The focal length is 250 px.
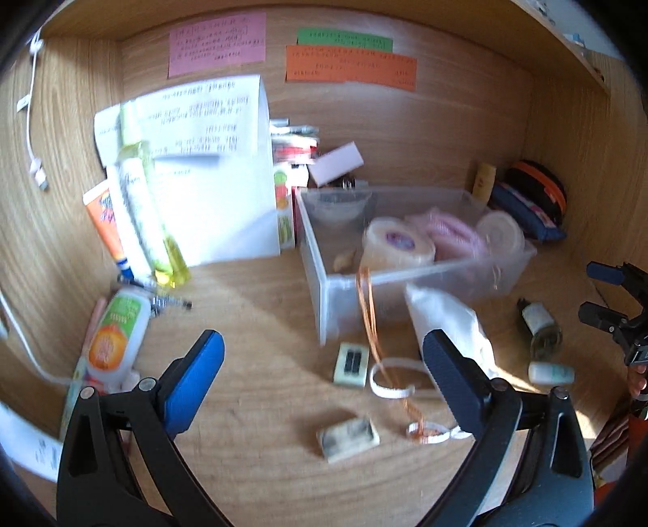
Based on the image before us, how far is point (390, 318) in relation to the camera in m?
0.22

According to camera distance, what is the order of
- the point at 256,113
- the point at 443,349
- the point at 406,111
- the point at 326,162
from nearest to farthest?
the point at 443,349, the point at 256,113, the point at 326,162, the point at 406,111

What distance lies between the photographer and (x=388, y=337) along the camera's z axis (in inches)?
8.62

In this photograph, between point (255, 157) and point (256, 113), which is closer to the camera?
point (256, 113)

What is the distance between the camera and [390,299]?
19.4cm

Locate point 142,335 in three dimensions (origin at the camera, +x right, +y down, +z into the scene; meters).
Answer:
(-0.184, 0.073, 0.196)

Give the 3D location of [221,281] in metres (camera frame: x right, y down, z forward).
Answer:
(-0.120, 0.021, 0.275)

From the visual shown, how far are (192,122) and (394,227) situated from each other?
212 millimetres

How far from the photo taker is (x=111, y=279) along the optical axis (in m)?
0.24

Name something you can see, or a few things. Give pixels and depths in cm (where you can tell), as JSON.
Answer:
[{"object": "orange cord", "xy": [368, 312]}, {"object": "orange-label bottle", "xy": [115, 336], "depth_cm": 16.8}, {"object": "clear plastic bin", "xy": [324, 300]}, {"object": "tape roll", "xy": [395, 243], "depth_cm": 20.4}, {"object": "white paper box", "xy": [218, 182], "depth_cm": 24.3}, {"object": "white band", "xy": [389, 379]}]

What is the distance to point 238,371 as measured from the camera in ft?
0.62

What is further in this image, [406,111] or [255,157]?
[406,111]

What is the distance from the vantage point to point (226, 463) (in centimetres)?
12.5

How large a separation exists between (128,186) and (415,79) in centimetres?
42.6

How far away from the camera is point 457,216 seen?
0.35 metres

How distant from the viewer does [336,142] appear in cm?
36.1

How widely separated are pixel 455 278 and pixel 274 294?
0.18 metres

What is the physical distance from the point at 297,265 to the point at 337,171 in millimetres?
136
